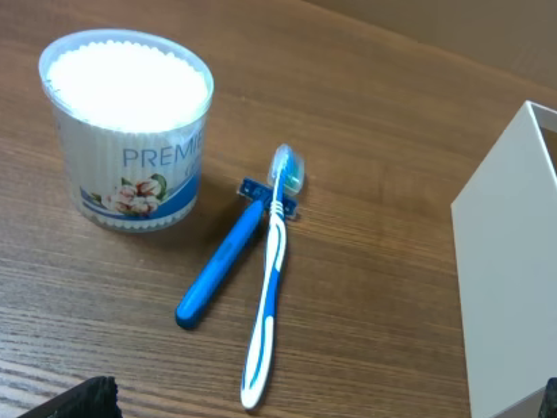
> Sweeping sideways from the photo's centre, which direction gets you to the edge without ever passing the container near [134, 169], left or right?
right
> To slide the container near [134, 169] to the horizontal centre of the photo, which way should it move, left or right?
right
